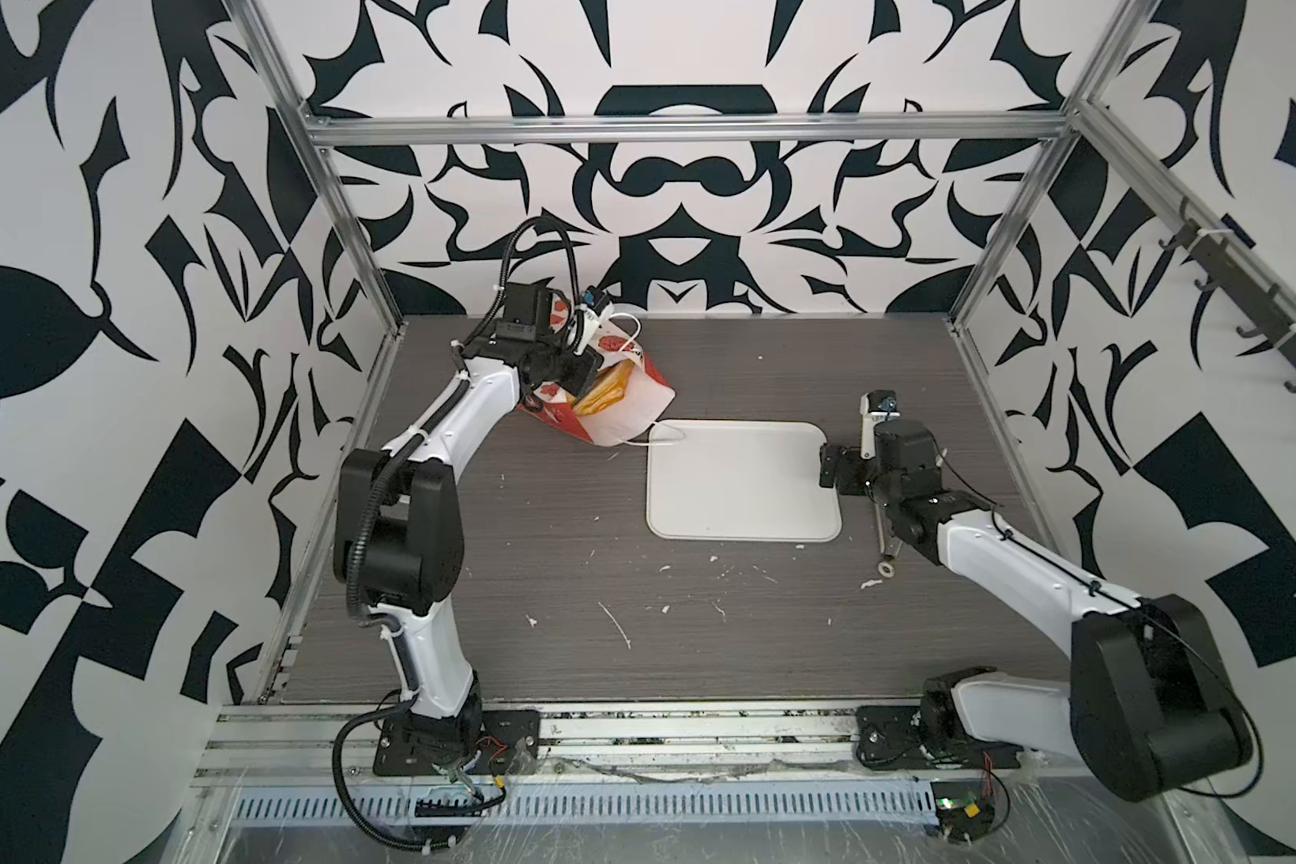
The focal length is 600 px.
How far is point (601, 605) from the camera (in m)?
0.87
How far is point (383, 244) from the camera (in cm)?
113.7
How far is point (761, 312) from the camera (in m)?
1.27
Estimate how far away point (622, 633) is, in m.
0.84
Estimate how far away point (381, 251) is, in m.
1.15
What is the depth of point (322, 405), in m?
1.03
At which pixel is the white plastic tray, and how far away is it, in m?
(757, 483), 0.981 m
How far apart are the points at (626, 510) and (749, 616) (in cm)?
24.5
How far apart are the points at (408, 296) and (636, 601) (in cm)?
77.5
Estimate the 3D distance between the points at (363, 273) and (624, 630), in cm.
82.4
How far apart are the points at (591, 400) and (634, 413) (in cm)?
8.6
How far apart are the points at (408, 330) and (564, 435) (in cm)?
46.5
